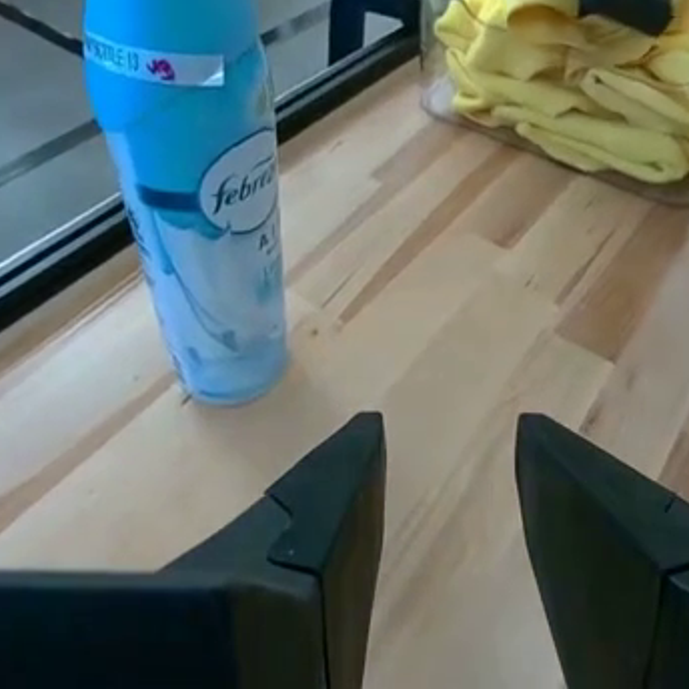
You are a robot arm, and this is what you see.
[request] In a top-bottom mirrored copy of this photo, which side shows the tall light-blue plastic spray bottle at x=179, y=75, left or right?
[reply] Left.
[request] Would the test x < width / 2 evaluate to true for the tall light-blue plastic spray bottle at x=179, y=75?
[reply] Yes.
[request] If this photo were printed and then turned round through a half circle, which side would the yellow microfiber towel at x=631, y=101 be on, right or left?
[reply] Left.
